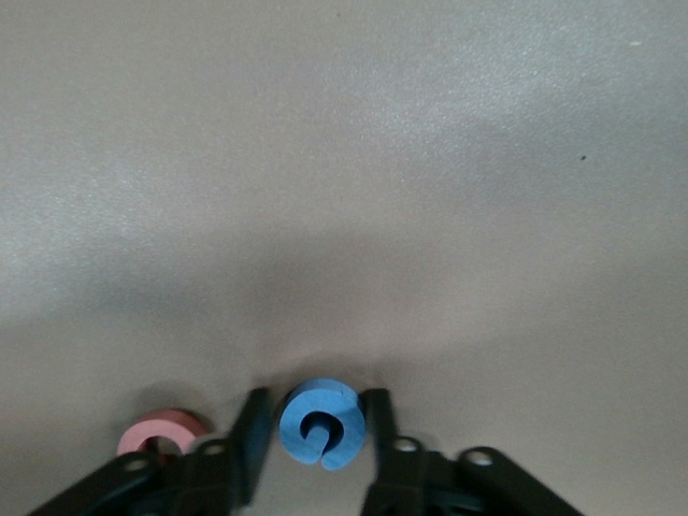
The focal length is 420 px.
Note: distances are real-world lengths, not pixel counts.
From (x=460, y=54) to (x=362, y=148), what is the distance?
44 millimetres

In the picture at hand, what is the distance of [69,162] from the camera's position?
5.59 inches

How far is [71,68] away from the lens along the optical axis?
5.39 inches

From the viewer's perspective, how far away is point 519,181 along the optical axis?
14.1 cm

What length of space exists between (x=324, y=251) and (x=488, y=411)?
86 mm

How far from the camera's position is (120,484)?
10.0 cm

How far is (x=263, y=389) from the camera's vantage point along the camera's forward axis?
15.5cm

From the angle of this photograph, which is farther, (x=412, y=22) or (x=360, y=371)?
(x=360, y=371)

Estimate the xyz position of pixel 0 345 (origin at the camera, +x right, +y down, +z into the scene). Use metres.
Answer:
(-0.129, 0.032, 0.154)

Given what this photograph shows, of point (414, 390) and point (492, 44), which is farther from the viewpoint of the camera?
point (414, 390)

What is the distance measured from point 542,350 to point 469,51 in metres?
0.107

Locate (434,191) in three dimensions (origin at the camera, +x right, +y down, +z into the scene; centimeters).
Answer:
(3.0, -2.3, 14.2)

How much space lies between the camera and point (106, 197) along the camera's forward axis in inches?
5.67

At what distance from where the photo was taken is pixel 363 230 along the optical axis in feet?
0.475

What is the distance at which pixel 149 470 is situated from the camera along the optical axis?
0.105 meters

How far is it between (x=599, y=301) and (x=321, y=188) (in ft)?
0.348
